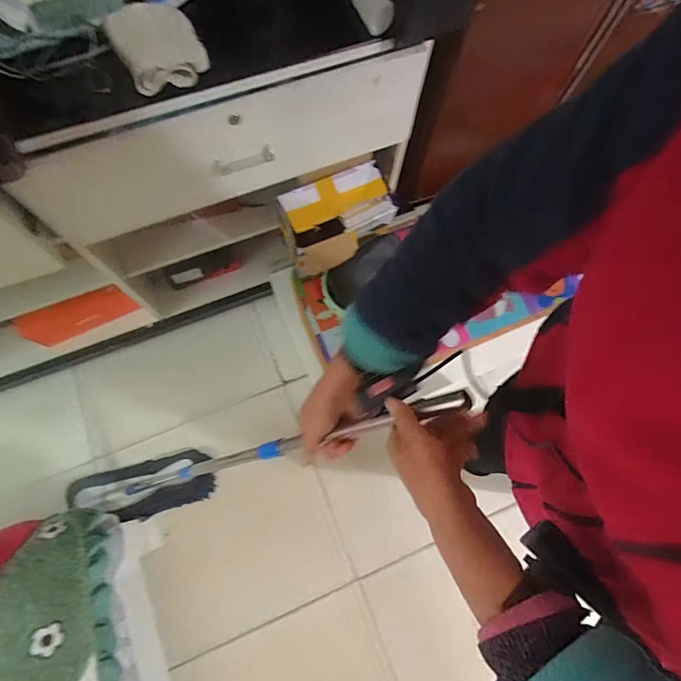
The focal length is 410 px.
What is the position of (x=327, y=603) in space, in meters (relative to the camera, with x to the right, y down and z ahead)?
(-0.036, 0.753, 1.175)

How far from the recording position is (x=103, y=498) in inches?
45.57

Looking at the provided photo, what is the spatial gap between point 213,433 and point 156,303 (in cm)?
43.6

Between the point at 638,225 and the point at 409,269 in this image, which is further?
the point at 409,269

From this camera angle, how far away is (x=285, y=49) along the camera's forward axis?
0.782m

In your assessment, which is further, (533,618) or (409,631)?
(409,631)

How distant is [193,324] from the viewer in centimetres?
128.8

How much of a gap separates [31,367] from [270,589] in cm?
95.3

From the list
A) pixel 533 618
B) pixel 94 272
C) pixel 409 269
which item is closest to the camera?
pixel 533 618

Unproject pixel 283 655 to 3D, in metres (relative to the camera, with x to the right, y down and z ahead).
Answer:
(-0.158, 0.869, 1.133)

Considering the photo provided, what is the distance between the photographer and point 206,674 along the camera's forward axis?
1.069 metres

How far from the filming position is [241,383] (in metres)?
1.328

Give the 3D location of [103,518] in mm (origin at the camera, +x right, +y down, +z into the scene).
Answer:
(-488, 367, 846)

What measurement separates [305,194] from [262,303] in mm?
469

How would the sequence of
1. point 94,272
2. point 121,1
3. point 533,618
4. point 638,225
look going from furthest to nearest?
point 94,272
point 121,1
point 533,618
point 638,225

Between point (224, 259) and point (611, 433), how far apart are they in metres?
1.123

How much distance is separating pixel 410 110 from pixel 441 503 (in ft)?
2.490

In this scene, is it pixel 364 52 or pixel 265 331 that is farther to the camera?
pixel 265 331

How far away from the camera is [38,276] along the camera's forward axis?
774 mm

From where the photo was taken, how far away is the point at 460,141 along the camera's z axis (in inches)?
51.63

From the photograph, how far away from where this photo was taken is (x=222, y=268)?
3.996ft

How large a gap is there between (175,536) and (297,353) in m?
0.621

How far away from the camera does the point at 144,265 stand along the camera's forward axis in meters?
1.057
